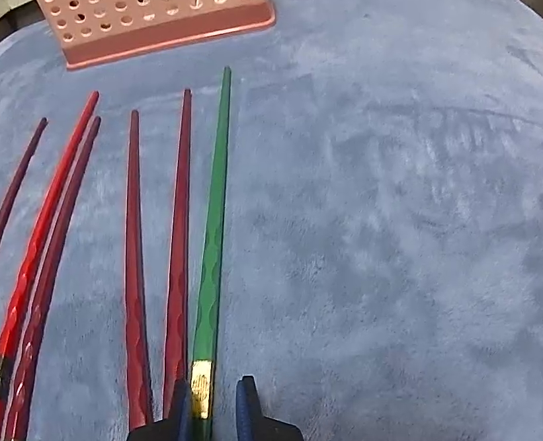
Question: Relative to the camera, is the point at (319, 348) farther off than the point at (314, 53)? (yes/no)
Answer: no

Question: Relative to the camera, is the point at (433, 116) farther off than the point at (379, 19)? (yes/no)
Answer: no

Question: Relative to the camera, is the point at (100, 417) farther off than the point at (423, 59)? (yes/no)
Answer: no

Question: Please determine how far apart the point at (100, 417) and the point at (423, 59) are. (Unit: cm)
Answer: ~27.6 centimeters

Question: What's the camera's distance to the point at (125, 180)? (Unit: cm)
Answer: ~20.3 centimeters

